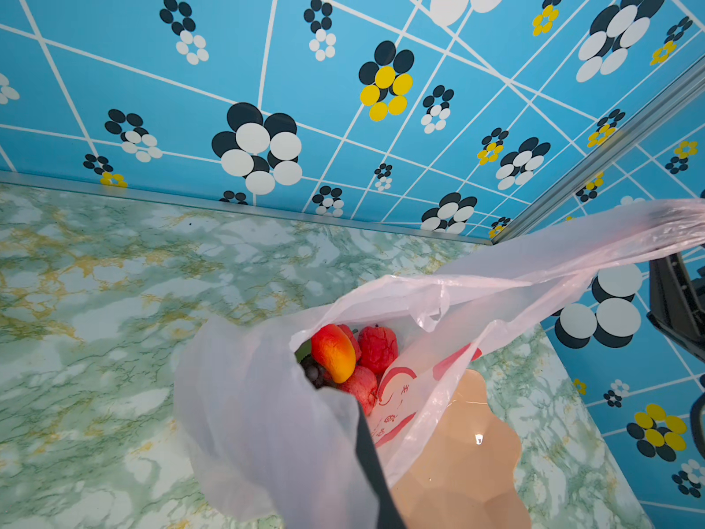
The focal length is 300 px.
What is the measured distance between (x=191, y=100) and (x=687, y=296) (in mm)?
562

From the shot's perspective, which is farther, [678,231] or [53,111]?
[53,111]

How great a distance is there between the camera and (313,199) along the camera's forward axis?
622 millimetres

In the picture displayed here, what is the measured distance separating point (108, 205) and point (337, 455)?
0.550 meters

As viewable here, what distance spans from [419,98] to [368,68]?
109mm

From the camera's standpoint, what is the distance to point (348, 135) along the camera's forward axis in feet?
1.710

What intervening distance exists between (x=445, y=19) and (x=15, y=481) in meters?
0.697

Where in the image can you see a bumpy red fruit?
(378, 348)

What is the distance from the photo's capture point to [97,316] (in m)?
0.374

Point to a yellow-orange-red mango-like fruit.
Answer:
[334,353]

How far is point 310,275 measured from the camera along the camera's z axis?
0.545 m

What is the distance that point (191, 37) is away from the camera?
35.4 cm

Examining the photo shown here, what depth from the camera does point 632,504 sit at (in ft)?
1.941

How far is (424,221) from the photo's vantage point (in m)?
0.773

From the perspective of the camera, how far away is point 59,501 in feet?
0.955

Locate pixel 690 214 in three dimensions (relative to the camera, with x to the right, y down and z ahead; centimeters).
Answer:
(21.7, -3.0, 19.5)

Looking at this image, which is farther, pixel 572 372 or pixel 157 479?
pixel 572 372

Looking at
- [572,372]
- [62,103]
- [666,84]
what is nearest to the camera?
[62,103]

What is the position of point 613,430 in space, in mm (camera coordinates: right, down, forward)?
(561, 334, 683)
